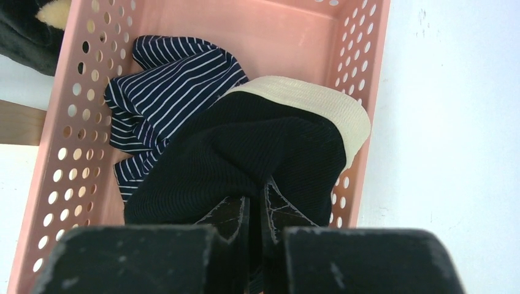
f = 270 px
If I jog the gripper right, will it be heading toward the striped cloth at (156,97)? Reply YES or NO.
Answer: NO
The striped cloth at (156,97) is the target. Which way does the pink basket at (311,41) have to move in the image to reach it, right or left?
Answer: left
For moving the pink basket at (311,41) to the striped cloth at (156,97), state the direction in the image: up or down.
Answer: down
